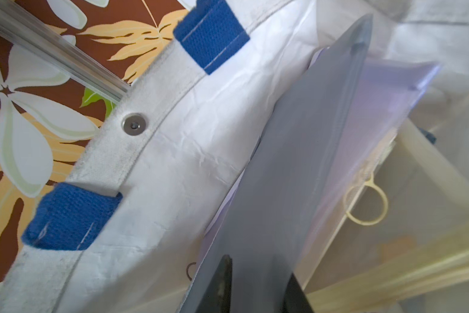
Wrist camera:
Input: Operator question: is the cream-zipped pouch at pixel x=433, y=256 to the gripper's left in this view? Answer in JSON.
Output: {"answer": false}
